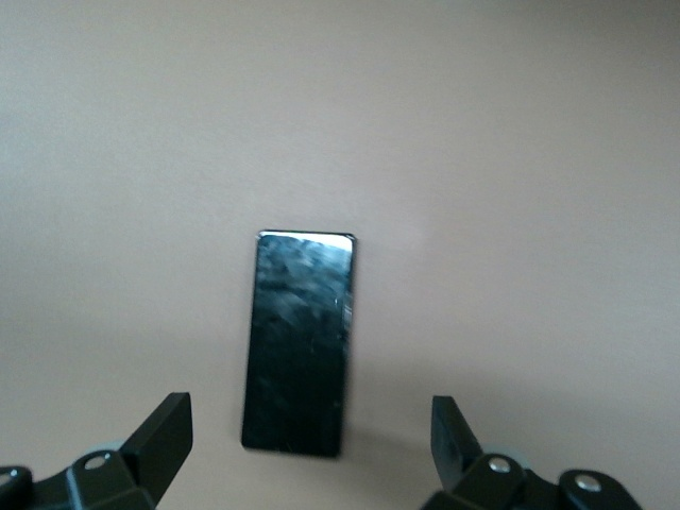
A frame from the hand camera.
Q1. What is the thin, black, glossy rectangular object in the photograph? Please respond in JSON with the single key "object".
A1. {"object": "phone"}

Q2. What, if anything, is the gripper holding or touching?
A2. The gripper is not holding or touching anything.

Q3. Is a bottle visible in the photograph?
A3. No, there is no bottle.

Q4. Work out how far the long phone at (298, 342) is from the point at (174, 361). [cm]
A4. It comes to 10 centimetres.

Q5. How far away does the point at (290, 66) sit from the point where this was shot (cm)?
A5. The depth is 32 centimetres.

Q6. What's the as-the-crow-flies distance from the point at (290, 66) to the point at (256, 371) (cm)?
A6. Looks like 23 centimetres.

